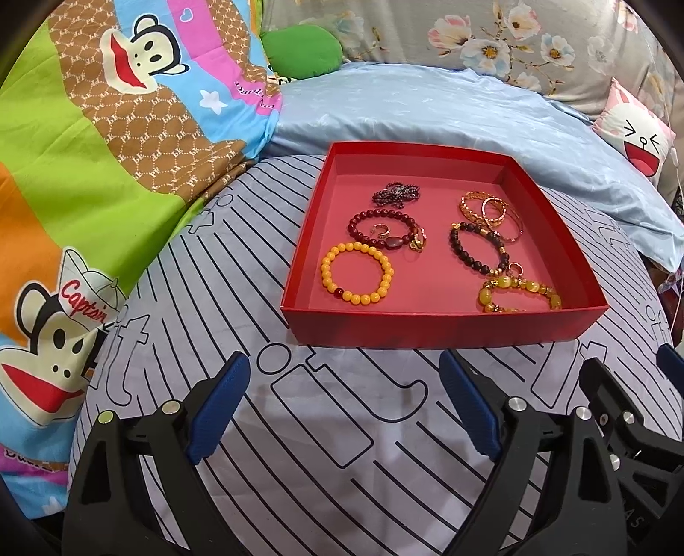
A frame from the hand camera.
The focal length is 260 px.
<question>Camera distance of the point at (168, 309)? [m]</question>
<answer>about 0.21 m</answer>
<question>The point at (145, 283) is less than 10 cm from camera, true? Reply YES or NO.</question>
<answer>NO</answer>
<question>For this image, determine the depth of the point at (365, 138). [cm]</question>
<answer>about 39 cm</answer>
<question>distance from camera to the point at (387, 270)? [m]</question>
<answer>about 0.22 m</answer>
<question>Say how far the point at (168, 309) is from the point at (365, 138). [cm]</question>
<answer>about 38 cm</answer>
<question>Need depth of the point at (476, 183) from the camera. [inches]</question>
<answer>about 12 in</answer>
